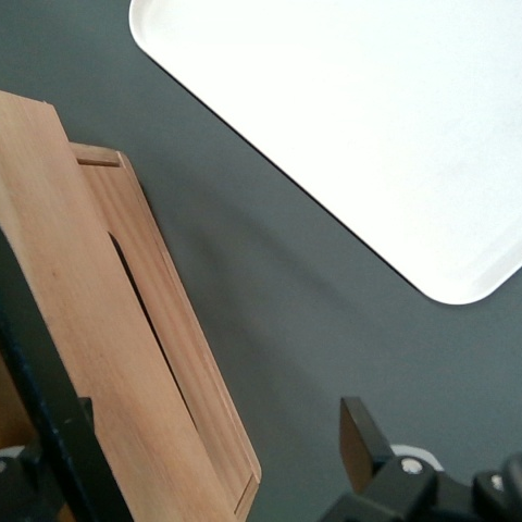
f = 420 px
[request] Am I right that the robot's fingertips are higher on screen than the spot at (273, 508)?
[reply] yes
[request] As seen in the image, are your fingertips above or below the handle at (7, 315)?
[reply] below
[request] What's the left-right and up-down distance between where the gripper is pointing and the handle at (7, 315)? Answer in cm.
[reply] left by 5.0, up by 4.5
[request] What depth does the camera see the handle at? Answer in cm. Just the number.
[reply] 10.8
